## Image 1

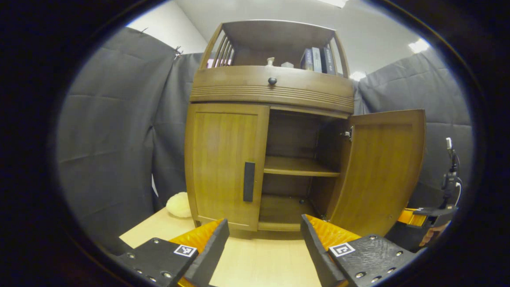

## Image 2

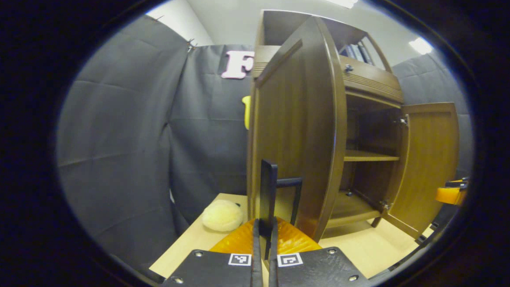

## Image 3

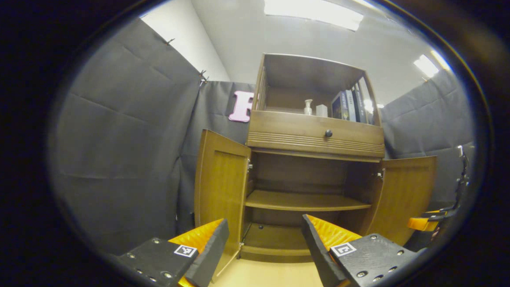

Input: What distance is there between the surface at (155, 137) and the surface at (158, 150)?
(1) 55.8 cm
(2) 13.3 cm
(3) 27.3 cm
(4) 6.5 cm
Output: (2) 13.3 cm
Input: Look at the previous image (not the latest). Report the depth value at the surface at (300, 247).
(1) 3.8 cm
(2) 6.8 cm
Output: (2) 6.8 cm
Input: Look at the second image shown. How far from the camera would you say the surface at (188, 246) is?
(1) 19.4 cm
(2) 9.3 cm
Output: (1) 19.4 cm
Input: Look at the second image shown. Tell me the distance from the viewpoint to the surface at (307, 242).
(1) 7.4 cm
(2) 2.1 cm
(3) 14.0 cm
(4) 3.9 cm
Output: (1) 7.4 cm
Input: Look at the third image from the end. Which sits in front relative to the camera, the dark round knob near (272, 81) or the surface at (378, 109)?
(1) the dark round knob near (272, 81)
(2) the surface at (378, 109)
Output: (1) the dark round knob near (272, 81)
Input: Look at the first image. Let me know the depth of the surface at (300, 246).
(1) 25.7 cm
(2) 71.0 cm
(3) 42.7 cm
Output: (3) 42.7 cm
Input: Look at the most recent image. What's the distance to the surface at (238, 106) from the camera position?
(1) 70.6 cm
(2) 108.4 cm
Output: (2) 108.4 cm
